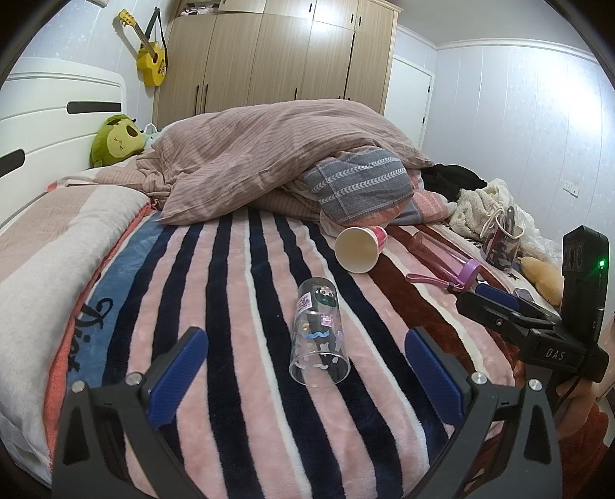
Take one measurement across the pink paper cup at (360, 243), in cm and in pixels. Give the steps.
True size ≈ 8.2 cm
Edge pixels: (360, 227), (360, 273)
Size in pixels = 273 - 227 = 46 px
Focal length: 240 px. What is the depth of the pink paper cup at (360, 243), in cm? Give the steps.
Distance from the camera = focal length · true size / size in pixels = 240 · 8.2 / 46 = 42.8 cm
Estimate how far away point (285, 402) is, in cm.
20.6
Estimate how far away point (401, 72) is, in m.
2.112
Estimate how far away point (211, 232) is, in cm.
48.4
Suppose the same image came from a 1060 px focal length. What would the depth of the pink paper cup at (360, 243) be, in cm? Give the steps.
Distance from the camera = focal length · true size / size in pixels = 1060 · 8.2 / 46 = 189.0 cm
